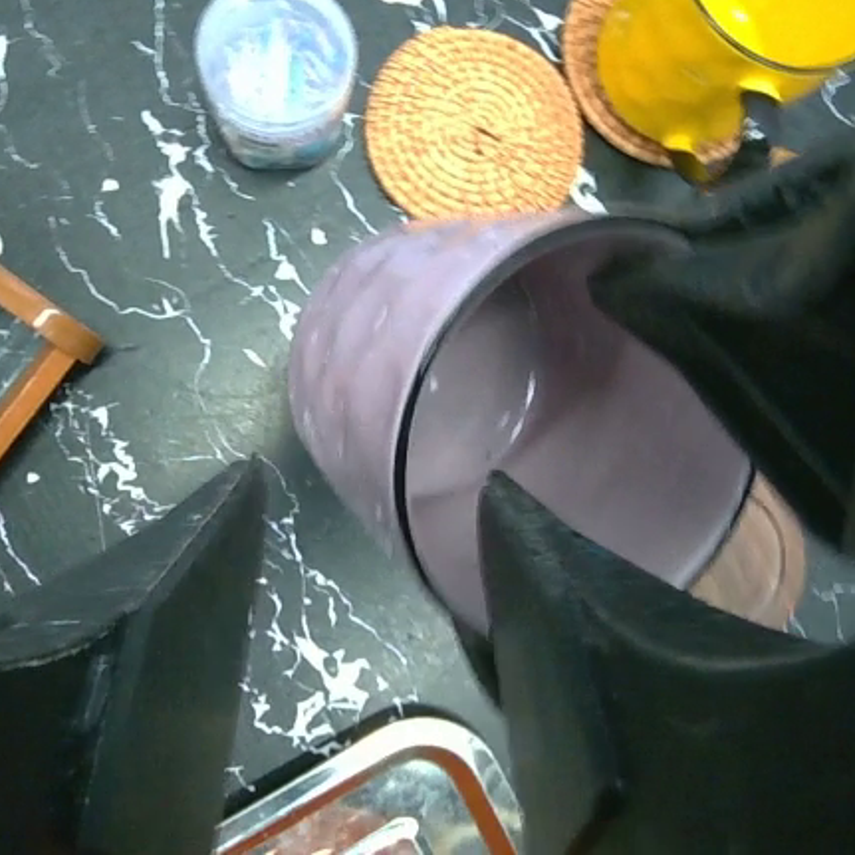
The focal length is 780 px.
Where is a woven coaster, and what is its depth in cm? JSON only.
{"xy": [473, 122], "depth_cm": 34.4}
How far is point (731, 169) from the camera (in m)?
0.285
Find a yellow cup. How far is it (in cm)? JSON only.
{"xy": [750, 0], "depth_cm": 34.6}
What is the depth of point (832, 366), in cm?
11.8
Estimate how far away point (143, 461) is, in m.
0.322
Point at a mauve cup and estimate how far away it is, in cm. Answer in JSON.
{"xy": [498, 328], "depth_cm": 20.5}
